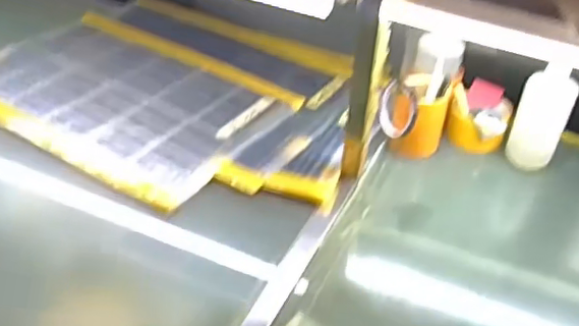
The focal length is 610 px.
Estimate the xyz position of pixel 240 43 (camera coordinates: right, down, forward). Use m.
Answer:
(-0.090, -0.224, 1.182)

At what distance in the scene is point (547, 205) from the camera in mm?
987

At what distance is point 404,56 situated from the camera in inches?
42.68

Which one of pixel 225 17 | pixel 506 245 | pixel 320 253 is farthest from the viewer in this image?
pixel 225 17

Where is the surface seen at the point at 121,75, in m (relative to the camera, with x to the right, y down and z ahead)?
(-0.290, -0.150, 1.101)

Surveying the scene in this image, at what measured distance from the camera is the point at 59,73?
111.5 cm

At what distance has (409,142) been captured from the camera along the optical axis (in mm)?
940

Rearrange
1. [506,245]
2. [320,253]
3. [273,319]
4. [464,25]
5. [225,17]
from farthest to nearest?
[225,17] > [506,245] > [464,25] > [320,253] > [273,319]

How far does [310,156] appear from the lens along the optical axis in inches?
36.93

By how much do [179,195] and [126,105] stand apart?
0.727 feet

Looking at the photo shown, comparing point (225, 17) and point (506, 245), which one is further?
point (225, 17)

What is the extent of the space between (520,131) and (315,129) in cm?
32.1

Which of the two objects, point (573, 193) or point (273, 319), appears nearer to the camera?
point (273, 319)

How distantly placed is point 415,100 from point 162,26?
0.56 metres

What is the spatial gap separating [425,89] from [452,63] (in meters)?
0.06

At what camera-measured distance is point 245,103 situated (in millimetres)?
1024

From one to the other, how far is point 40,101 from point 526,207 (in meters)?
0.82

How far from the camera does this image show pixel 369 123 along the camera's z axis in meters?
0.85

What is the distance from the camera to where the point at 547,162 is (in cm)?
93.3

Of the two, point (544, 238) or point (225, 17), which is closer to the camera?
point (544, 238)

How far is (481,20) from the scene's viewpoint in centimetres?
92.4

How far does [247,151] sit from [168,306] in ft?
0.91

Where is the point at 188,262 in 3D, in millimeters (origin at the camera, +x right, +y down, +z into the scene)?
(-132, 132, 810)
